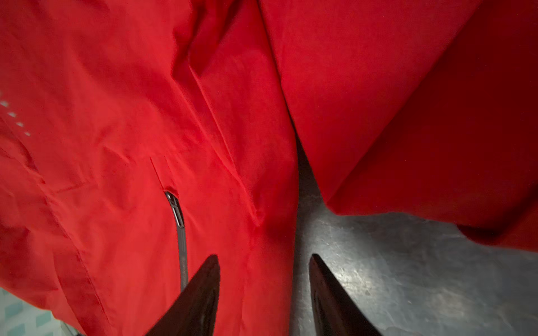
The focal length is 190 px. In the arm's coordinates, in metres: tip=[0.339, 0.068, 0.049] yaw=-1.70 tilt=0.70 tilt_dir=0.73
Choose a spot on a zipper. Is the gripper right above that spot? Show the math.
Zipper: at (172, 200)
Where the gripper would land: (297, 240)
Offset right in the image: about -0.117 m
Offset up in the image: about 0.015 m
Image right, in the arm's axes = (cos(yaw), sin(yaw)) = (cos(-1.70), sin(-1.70)) = (-0.129, -0.992)
Image up, in the arm's axes = (-sin(yaw), cos(yaw)) = (0.992, -0.129)
Move = offset right * image right + offset up * image up = -0.117 * (-0.129, -0.992) + 0.015 * (0.992, -0.129) = (0.030, 0.114) m
Target = tip + move = (0.339, 0.068) + (0.030, 0.114) = (0.369, 0.182) m
Length of the move = sqrt(0.030^2 + 0.114^2) = 0.118 m
Lined up (within 0.02 m)? 0.118 >= 0.02, so no
